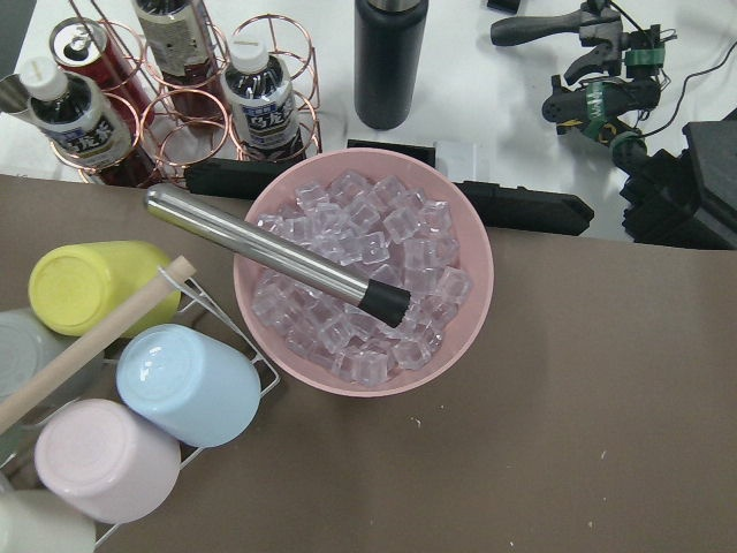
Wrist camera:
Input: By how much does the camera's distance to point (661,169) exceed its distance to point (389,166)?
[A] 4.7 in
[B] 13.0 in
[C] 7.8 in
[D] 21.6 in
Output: [A]
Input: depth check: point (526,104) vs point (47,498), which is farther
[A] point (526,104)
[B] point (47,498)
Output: [A]
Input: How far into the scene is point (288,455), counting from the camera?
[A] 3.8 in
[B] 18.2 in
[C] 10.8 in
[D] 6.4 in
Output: [B]
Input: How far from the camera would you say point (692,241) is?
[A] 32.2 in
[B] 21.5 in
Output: [B]
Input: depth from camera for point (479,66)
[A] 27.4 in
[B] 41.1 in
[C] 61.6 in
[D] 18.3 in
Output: [A]
